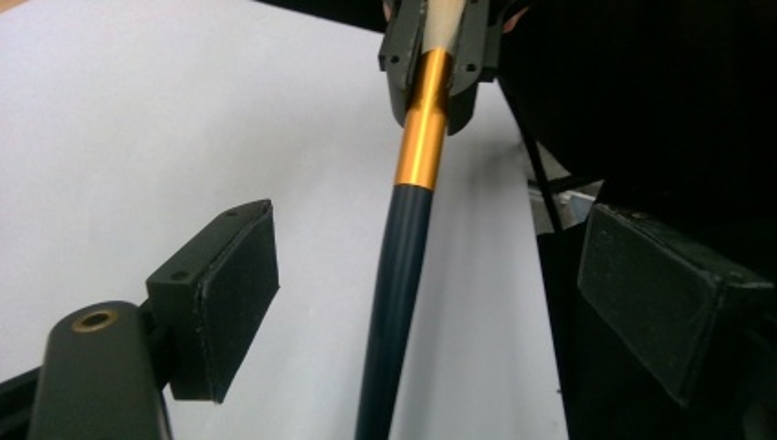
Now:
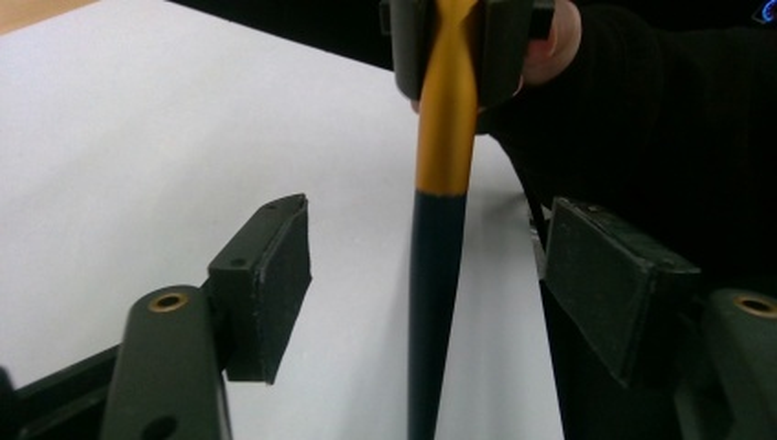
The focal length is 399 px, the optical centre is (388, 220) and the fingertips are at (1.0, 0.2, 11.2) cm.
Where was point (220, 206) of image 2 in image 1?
[222, 177]
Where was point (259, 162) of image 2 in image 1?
[257, 133]
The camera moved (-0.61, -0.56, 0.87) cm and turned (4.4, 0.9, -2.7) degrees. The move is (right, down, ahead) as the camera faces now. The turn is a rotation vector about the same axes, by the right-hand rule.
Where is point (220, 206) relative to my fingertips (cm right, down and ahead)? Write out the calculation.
In image 1: (222, 177)
Lens distortion: small
Corrected for the turn = (222, 177) rotated by (-4.4, -0.9, 2.7) degrees = (217, 200)
Parallax in y = 200 - 206 = -6 px, too small to triangulate
Depth by eye ≈ 27.6 cm
Right of the camera = (x - centre x) * depth / focal length = (220 - 388) * 27.6 / 399 = -11.6 cm
Down from the camera = (y - centre y) * depth / focal length = (206 - 220) * 27.6 / 399 = -1.0 cm
From the fingertips = (right, down, depth) - fingertips = (-11.6, -1.0, 27.6) - (1.0, 0.2, 11.2) = (-12.6, -1.2, 16.4) cm
Between the fingers? no
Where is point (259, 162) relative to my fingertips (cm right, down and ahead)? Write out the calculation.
In image 1: (257, 133)
Lens distortion: small
Corrected for the turn = (257, 133) rotated by (-4.4, -0.9, 2.7) degrees = (255, 158)
Parallax in x = 255 - 259 = -4 px, too small to triangulate
Depth by eye ≈ 31.8 cm
Right of the camera = (x - centre x) * depth / focal length = (259 - 388) * 31.8 / 399 = -10.3 cm
Down from the camera = (y - centre y) * depth / focal length = (162 - 220) * 31.8 / 399 = -4.6 cm
From the fingertips = (right, down, depth) - fingertips = (-10.3, -4.6, 31.8) - (1.0, 0.2, 11.2) = (-11.3, -4.8, 20.6) cm
Between the fingers? no
